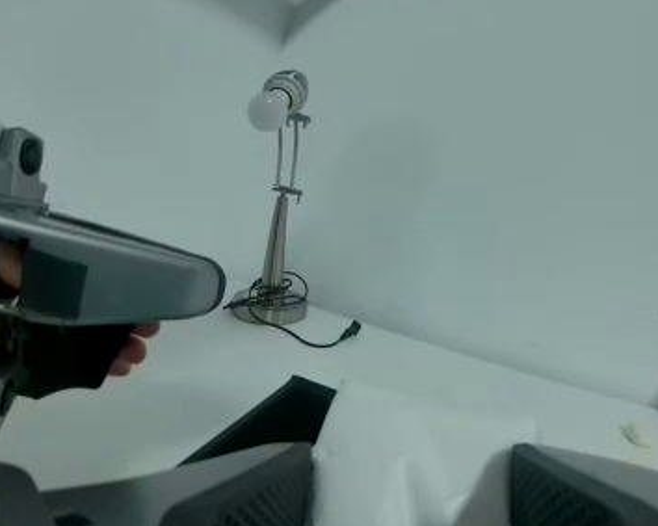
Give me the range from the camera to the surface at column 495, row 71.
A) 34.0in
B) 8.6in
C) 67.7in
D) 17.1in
D) 17.1in
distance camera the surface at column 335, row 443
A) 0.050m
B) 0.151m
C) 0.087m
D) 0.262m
C) 0.087m
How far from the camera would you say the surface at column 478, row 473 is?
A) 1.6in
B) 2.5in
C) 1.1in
B) 2.5in
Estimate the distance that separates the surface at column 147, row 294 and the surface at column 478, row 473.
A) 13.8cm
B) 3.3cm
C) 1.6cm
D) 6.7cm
A) 13.8cm
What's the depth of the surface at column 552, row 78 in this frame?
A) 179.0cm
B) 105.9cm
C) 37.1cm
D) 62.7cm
C) 37.1cm
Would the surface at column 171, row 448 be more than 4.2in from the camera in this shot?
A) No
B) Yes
B) Yes
